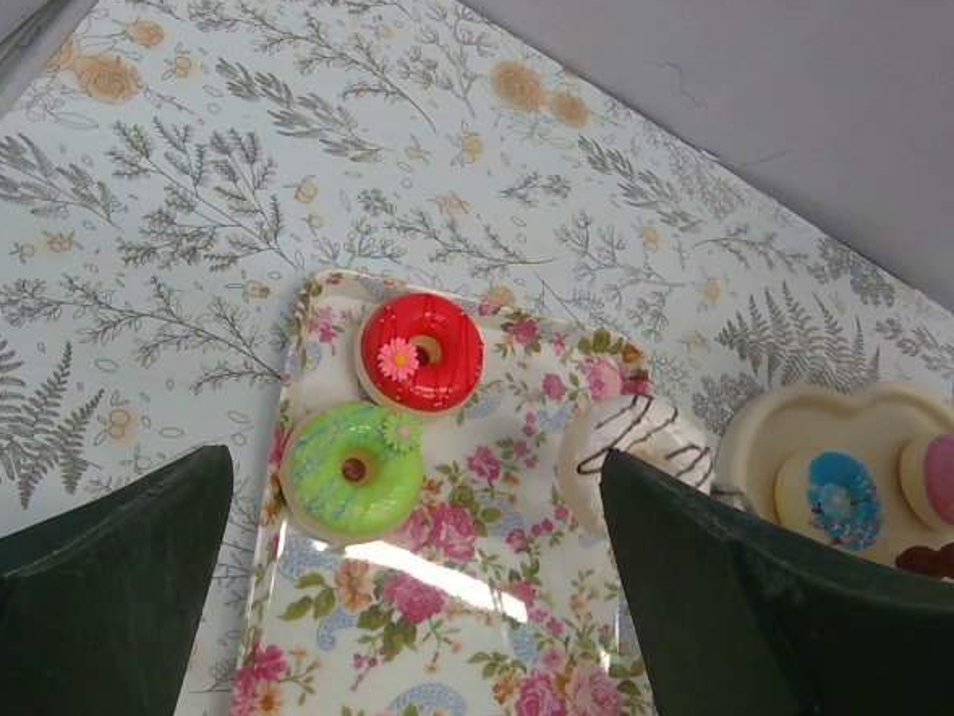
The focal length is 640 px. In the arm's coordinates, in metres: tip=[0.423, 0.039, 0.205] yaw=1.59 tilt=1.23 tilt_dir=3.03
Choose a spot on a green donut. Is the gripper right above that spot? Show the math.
Green donut: pixel (350, 467)
Where the gripper would land: (296, 535)
Gap right in the image ≈ 0.019 m
Gap up in the image ≈ 0.030 m
Image right, in the arm's axes = (cos(yaw), sin(yaw)) = (cos(1.59), sin(1.59)) = (-0.019, 1.000)
Image up, in the arm's axes = (-sin(yaw), cos(yaw)) = (-1.000, -0.019)
Move = gap right · image right + gap up · image up = 0.019 · (-0.019, 1.000) + 0.030 · (-1.000, -0.019) = (-0.030, 0.018) m
Goal = tip + move = (0.423, 0.039) + (-0.030, 0.018) = (0.393, 0.057) m
Distance to move = √((-0.030)² + 0.018²) = 0.035 m
Lined up (within 0.02 m)? 0.035 ≥ 0.02, so no
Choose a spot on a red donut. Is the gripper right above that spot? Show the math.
Red donut: pixel (420, 349)
Where the gripper would land: (296, 535)
Gap right in the image ≈ 0.053 m
Gap up in the image ≈ 0.094 m
Image right, in the arm's axes = (cos(yaw), sin(yaw)) = (cos(1.59), sin(1.59)) = (-0.019, 1.000)
Image up, in the arm's axes = (-sin(yaw), cos(yaw)) = (-1.000, -0.019)
Move = gap right · image right + gap up · image up = 0.053 · (-0.019, 1.000) + 0.094 · (-1.000, -0.019) = (-0.095, 0.051) m
Goal = tip + move = (0.423, 0.039) + (-0.095, 0.051) = (0.328, 0.090) m
Distance to move = √((-0.095)² + 0.051²) = 0.108 m
Lined up (within 0.02 m)? 0.108 ≥ 0.02, so no
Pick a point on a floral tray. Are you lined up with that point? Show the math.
Floral tray: pixel (459, 642)
Where the gripper would land: (296, 535)
Gap right in the image ≈ 0.085 m
Gap up in the image ≈ -0.050 m
Image right, in the arm's axes = (cos(yaw), sin(yaw)) = (cos(1.59), sin(1.59)) = (-0.019, 1.000)
Image up, in the arm's axes = (-sin(yaw), cos(yaw)) = (-1.000, -0.019)
Move = gap right · image right + gap up · image up = 0.085 · (-0.019, 1.000) + (-0.050) · (-1.000, -0.019) = (0.048, 0.086) m
Goal = tip + move = (0.423, 0.039) + (0.048, 0.086) = (0.471, 0.125) m
Distance to move = √(0.048² + 0.086²) = 0.098 m
Lined up (within 0.02 m)? 0.098 ≥ 0.02, so no
